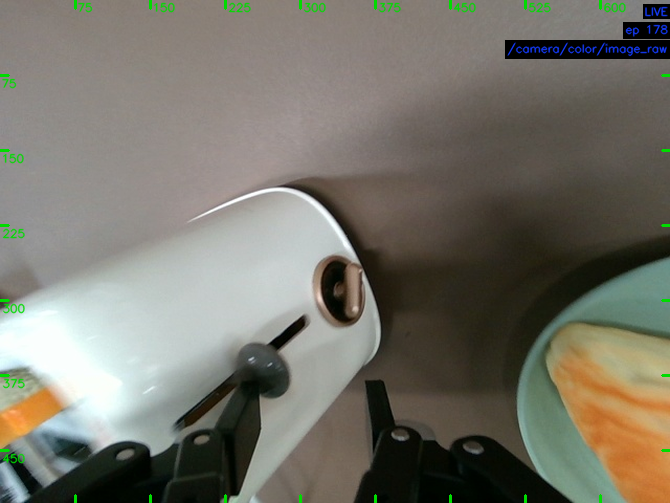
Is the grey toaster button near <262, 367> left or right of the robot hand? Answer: Left!
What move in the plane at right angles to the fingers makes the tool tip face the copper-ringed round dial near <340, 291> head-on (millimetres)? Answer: 10 mm to the right and 26 mm up, then it's aligned.
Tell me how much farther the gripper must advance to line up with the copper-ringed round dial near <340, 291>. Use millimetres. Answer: 59 mm along the approach axis.
